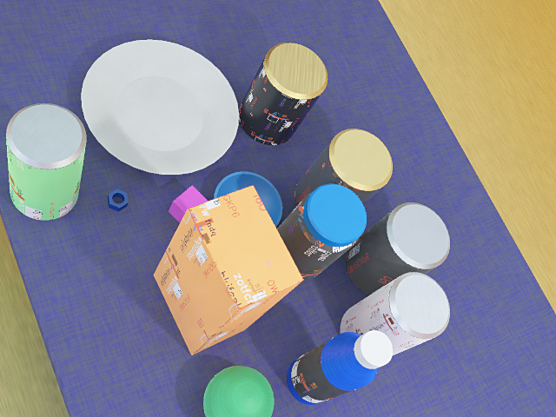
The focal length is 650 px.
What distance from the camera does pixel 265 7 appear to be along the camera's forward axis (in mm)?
869

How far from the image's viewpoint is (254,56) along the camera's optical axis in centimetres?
82.8

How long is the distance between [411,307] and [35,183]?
0.363 m

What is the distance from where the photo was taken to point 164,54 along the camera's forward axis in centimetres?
76.4

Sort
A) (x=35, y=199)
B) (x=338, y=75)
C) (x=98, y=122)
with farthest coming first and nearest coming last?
(x=338, y=75) > (x=98, y=122) > (x=35, y=199)

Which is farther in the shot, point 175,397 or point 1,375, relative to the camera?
point 1,375

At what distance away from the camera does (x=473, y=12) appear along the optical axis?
2.257m

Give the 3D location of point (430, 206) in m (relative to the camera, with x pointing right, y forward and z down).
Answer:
(0.195, 0.824, -0.003)

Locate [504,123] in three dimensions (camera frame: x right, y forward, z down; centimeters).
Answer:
(73.0, 208.1, -27.3)

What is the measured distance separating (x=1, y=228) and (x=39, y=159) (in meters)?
0.968

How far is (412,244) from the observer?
655 mm

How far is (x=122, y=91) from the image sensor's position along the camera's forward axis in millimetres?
738

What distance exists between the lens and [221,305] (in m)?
0.526

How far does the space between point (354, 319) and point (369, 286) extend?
5.5 cm

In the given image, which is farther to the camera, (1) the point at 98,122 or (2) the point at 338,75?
(2) the point at 338,75

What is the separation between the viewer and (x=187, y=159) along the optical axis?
2.364 feet

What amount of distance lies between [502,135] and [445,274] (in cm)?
140.1
